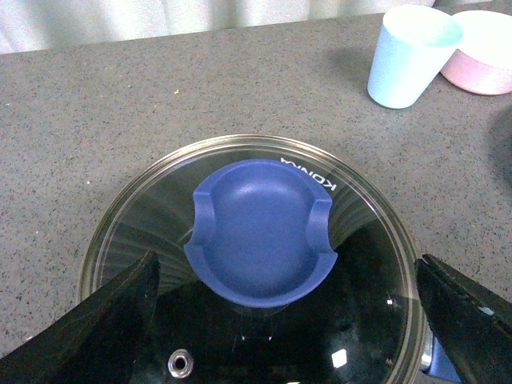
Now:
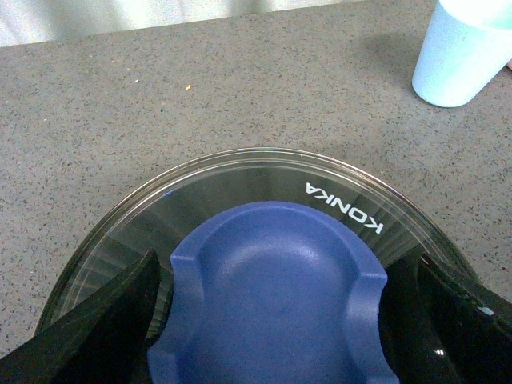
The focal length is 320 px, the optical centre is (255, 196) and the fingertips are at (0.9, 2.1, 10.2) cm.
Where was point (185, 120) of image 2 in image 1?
[175, 120]
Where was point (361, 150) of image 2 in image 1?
[326, 143]
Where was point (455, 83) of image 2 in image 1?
[400, 89]
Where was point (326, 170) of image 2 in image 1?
[295, 150]
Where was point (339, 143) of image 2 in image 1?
[308, 138]
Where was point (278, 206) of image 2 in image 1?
[259, 163]
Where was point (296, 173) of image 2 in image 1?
[272, 153]
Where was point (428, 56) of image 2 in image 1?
[378, 67]
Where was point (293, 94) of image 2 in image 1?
[268, 98]
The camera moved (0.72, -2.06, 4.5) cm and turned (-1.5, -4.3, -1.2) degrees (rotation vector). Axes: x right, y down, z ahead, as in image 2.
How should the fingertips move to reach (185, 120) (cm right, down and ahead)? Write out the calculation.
Match in image 1: (175, 120)
Lens distortion: small, but there's too little parallax to triangulate reliably
Depth by eye: about 29.1 cm
Right of the camera = (x - centre x) * depth / focal length = (185 - 255) * 29.1 / 320 = -6.4 cm
Down from the camera = (y - centre y) * depth / focal length = (120 - 196) * 29.1 / 320 = -6.9 cm
Offset = (right, down, depth) - fingertips = (-6.4, -6.9, 29.1) - (0.9, 2.1, 10.2) = (-7.3, -9.0, 18.9) cm
Would the fingertips close on that exact spot? no
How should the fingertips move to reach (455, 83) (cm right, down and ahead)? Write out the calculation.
Match in image 1: (400, 89)
Lens distortion: small
Corrected for the turn = (400, 89) rotated by (1.5, 4.3, 1.2) degrees = (434, 79)
Parallax in x = 434 - 455 = -21 px
Pixels from centre = 434 - 255 = 179 px
Depth = (focal length * move right - pixels from centre * move ahead) / parallax = (320 * 0.72 - 179 * 4.5) / (-21) = (230.4 - 805.5) / (-21) = -575.1 / (-21) = 27.4 cm
Right of the camera: about 17.4 cm
Down from the camera: about -9.8 cm
Offset = (right, down, depth) - fingertips = (17.4, -9.8, 27.4) - (0.9, 2.1, 10.2) = (16.5, -11.9, 17.2) cm
Would the fingertips close on that exact spot? no
